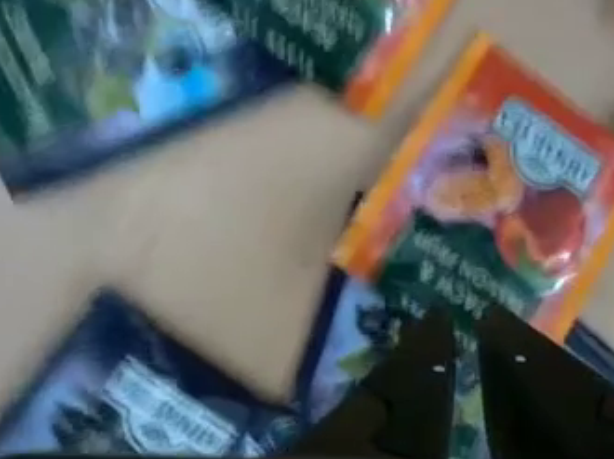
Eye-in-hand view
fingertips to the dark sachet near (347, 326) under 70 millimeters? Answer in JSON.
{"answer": true}
